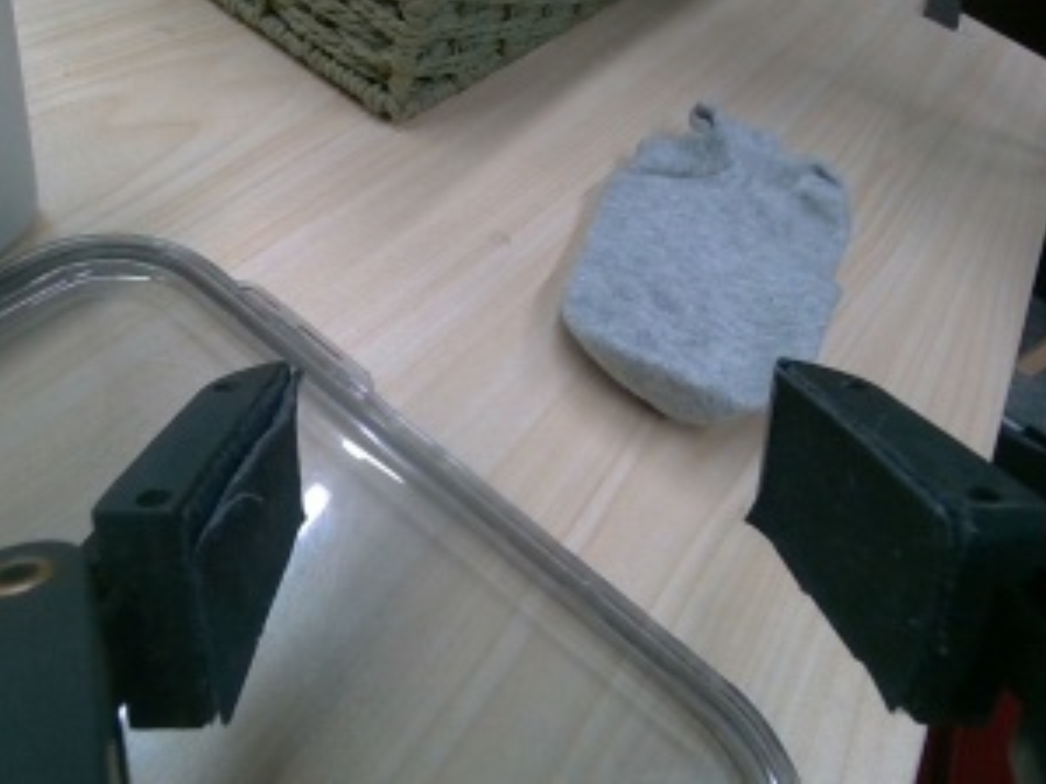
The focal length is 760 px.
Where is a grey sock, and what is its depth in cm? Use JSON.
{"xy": [701, 292], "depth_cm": 22.2}
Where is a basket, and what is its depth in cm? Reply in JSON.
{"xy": [404, 19], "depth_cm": 21.2}
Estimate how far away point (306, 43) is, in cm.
23.8
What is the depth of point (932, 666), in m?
0.07
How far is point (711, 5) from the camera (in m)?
0.35
